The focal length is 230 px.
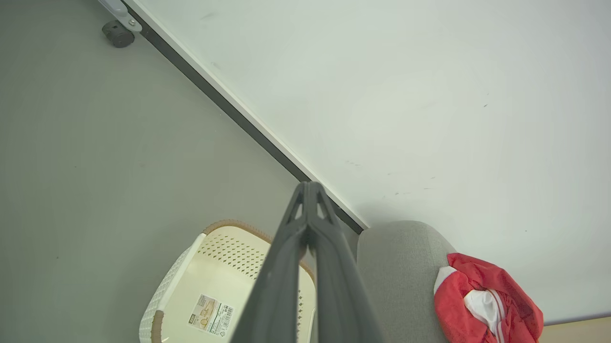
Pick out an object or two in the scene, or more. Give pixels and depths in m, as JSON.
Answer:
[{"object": "label", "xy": [210, 311], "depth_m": 0.465}]

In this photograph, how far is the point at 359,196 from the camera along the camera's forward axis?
83.4 centimetres

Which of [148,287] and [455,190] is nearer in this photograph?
[148,287]

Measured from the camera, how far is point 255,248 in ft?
1.543

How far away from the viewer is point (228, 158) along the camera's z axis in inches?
25.85

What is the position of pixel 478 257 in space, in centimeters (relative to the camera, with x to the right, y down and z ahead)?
(69.9, 31.3, 92.5)

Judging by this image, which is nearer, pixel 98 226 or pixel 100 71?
pixel 98 226

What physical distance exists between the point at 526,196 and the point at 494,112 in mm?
342

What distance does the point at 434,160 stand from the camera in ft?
2.273

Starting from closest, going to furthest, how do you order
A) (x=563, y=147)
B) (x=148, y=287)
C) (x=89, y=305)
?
(x=89, y=305) < (x=148, y=287) < (x=563, y=147)

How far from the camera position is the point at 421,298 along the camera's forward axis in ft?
1.750

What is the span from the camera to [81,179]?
390 mm

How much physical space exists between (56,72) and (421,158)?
0.895 meters

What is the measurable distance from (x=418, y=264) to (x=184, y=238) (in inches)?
22.27

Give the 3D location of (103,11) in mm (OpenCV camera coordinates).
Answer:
(-510, -423, 539)

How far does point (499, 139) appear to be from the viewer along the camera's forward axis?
616 mm

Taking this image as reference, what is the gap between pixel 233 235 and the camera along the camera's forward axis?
1.436 feet

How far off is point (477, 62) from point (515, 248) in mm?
752
